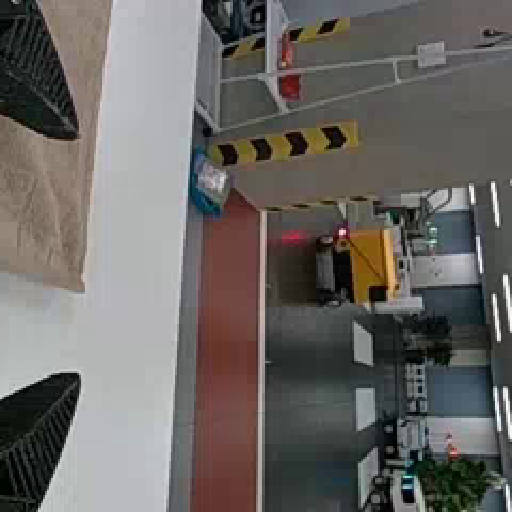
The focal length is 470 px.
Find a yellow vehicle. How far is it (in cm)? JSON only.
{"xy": [355, 254], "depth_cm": 467.3}
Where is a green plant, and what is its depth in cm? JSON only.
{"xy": [457, 481], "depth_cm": 796.0}
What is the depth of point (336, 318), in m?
5.53
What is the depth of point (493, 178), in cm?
260.3
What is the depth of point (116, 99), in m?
0.44
